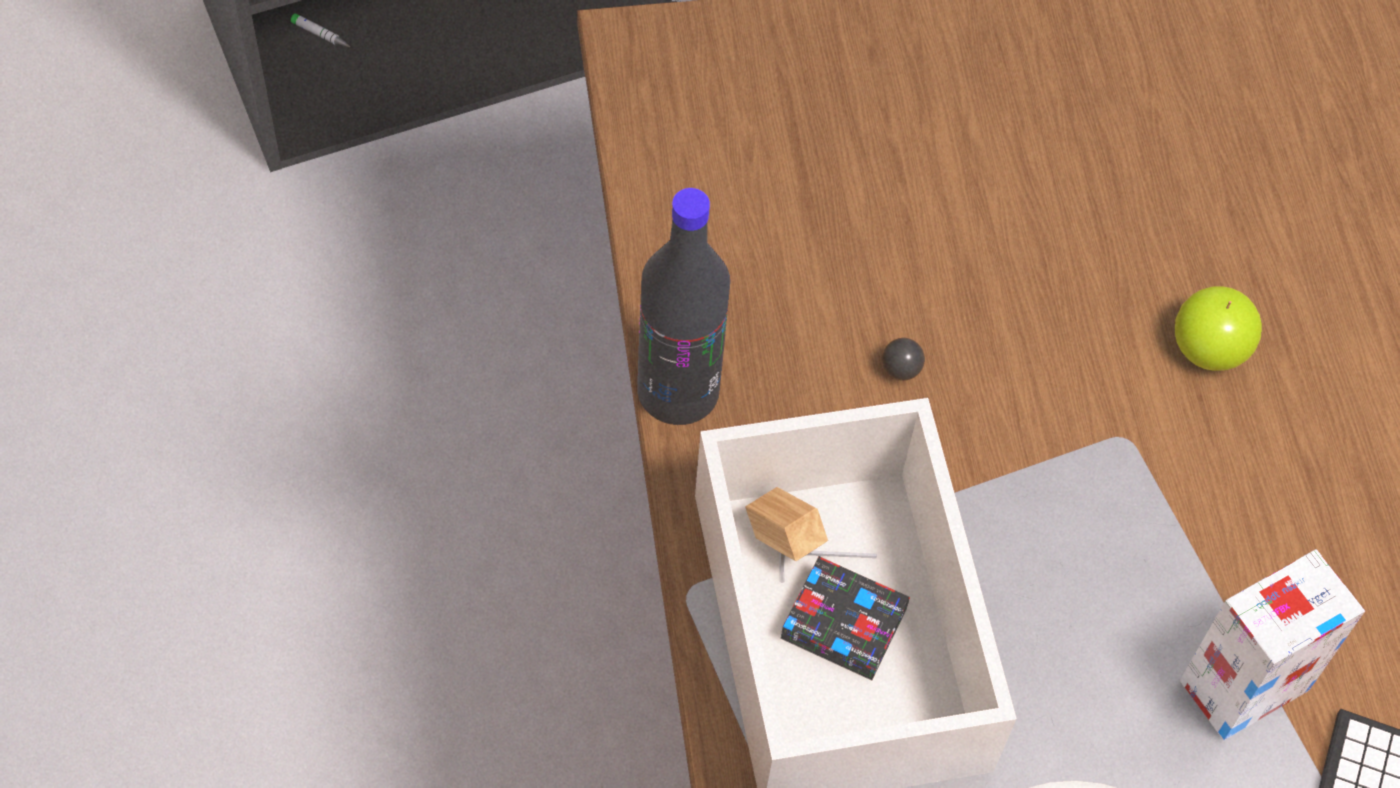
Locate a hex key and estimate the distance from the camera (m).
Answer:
(823, 554), 2.029 m

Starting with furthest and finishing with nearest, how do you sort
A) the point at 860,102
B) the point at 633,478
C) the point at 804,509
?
the point at 633,478
the point at 860,102
the point at 804,509

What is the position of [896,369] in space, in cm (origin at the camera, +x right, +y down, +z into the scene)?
(18.0, -2.2, 210.3)

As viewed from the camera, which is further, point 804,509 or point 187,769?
point 187,769

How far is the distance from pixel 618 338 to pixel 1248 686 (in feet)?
3.946

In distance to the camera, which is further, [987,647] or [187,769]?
[187,769]

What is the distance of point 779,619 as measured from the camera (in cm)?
200.0

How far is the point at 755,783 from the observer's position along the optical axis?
1928 mm

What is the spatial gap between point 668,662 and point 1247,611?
3.205 ft

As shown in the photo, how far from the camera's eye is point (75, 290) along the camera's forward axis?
2.901 meters

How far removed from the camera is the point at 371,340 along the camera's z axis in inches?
113.48

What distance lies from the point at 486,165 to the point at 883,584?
119.2 cm

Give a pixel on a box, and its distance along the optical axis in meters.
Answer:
[845, 618], 1.972 meters

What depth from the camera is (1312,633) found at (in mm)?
1833

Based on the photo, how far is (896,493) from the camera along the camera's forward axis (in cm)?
206.6

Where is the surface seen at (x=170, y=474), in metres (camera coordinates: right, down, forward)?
(-0.641, 0.097, 2.777)

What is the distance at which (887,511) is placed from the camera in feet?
6.748

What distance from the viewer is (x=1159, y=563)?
2.046 meters

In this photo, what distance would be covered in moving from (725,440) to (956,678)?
0.287 metres
